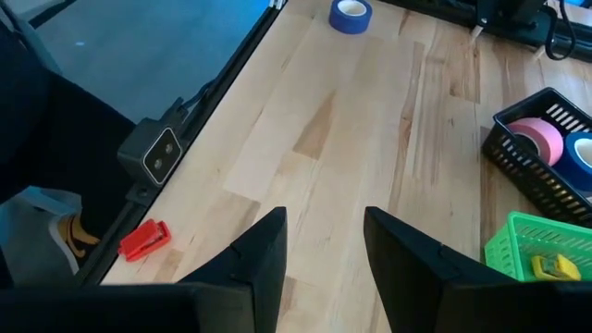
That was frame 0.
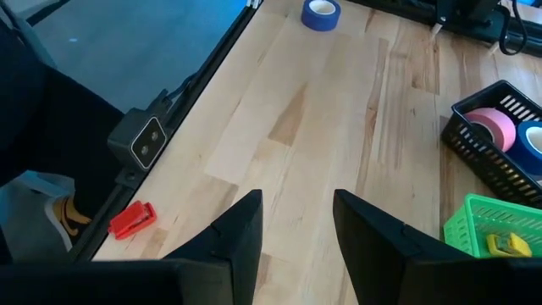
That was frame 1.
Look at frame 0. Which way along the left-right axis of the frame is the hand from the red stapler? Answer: right
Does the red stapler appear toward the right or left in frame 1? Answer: left
